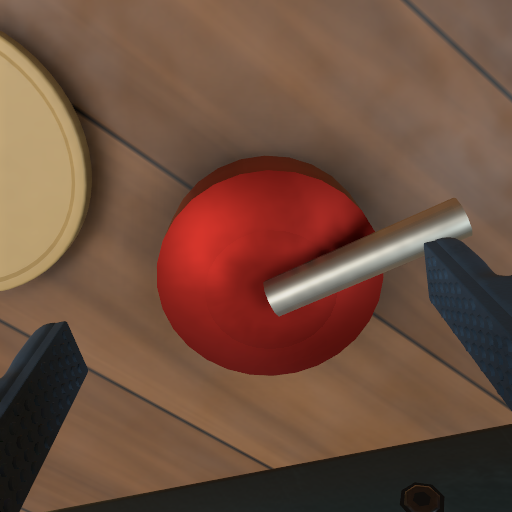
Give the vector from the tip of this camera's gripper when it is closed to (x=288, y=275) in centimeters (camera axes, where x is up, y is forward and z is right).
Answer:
(0.9, 4.2, 1.6)

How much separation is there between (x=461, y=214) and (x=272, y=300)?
0.077 metres

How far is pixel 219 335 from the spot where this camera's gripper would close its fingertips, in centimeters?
6.6

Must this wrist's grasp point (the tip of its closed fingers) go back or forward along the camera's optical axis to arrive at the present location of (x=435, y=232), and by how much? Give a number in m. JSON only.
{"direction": "forward", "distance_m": 0.026}

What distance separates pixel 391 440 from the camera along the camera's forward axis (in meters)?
0.297

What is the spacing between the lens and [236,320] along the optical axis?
0.687 feet

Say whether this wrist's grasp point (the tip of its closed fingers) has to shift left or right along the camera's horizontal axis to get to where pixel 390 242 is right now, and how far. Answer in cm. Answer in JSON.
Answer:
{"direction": "right", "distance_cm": 5.3}

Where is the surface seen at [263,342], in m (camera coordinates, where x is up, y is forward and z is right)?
(-0.038, 0.215, 0.003)

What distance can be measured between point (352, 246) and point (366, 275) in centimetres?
1.2

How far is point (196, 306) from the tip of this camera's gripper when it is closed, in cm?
6.2

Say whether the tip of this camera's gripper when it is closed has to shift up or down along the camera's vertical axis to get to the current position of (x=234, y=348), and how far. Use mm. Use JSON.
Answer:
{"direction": "down", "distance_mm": 25}

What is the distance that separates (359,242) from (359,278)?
14 millimetres

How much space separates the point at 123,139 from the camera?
224mm

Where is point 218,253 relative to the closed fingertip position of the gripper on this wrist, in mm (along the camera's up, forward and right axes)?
(18, 46, -13)

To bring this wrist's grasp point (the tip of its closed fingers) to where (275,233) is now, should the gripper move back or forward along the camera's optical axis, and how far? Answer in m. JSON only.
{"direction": "forward", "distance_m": 0.043}

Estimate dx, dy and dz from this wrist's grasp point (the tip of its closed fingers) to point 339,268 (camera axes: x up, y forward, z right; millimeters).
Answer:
(12, 35, 35)

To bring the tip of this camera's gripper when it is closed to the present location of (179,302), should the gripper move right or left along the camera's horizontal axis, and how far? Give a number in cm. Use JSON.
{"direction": "left", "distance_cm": 3.1}

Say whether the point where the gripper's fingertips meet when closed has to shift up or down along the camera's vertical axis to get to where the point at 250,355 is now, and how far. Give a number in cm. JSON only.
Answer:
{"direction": "down", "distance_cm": 2.8}

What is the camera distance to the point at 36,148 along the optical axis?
0.700ft

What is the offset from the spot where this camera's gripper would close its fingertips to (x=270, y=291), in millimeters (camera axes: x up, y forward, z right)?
(3, 42, 8)
